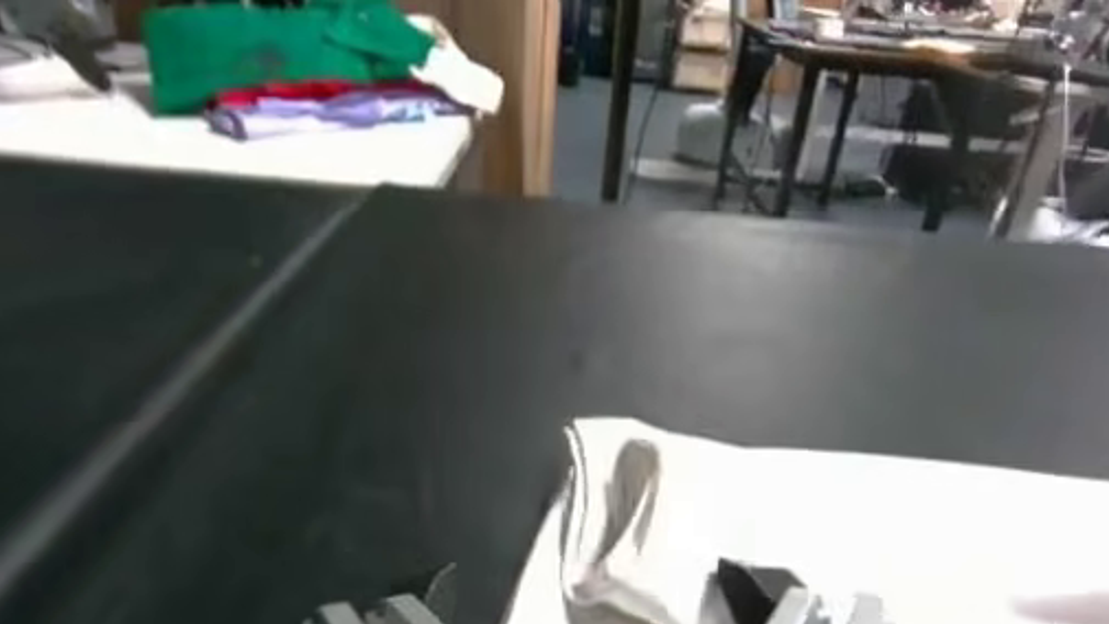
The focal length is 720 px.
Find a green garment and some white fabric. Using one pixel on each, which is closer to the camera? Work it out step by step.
Green garment: pixel (222, 47), depth: about 73.1 cm
White fabric: pixel (1072, 589), depth: about 25.5 cm
Comparison: 25.5 < 73.1
Answer: white fabric
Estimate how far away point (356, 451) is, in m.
0.28
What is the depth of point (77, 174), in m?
0.54
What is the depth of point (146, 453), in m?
0.27
